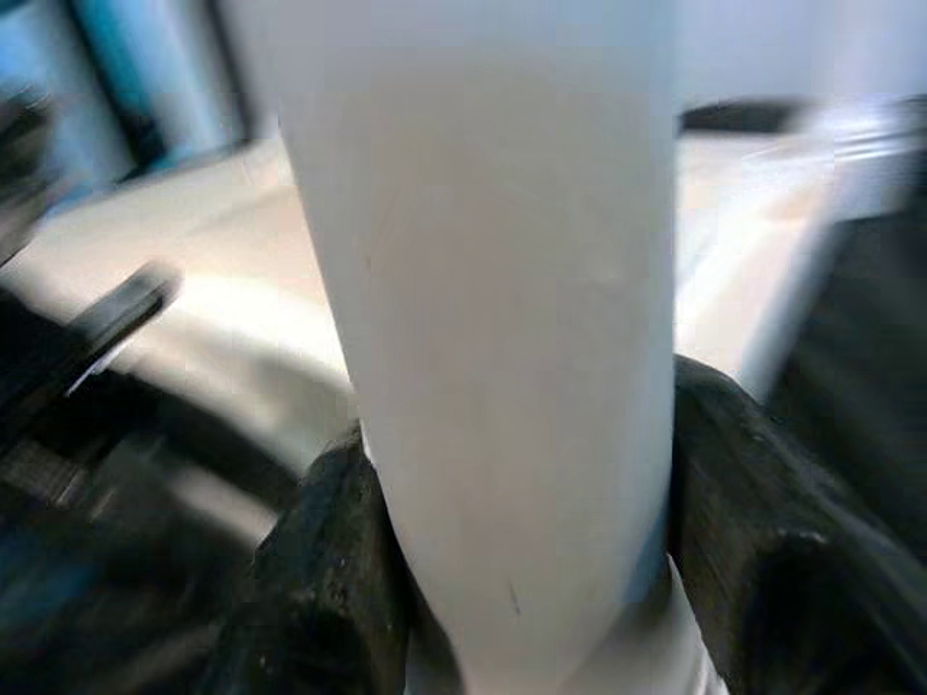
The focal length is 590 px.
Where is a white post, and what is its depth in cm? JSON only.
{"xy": [516, 252], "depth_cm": 5.3}
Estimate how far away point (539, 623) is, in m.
0.065
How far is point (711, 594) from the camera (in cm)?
6.3
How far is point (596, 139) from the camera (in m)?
0.053
